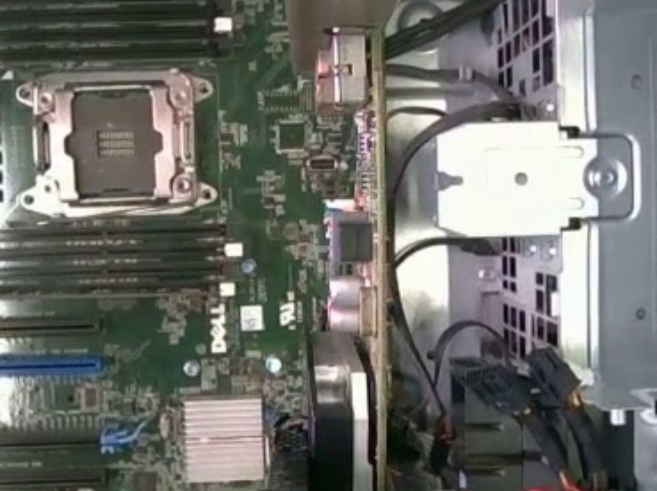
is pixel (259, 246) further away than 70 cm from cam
nope
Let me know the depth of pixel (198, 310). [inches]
14.7
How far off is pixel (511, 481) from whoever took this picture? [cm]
31.0
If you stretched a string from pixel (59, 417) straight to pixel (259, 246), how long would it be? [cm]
14.1
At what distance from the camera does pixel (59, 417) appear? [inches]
14.6
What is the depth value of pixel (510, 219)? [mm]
300
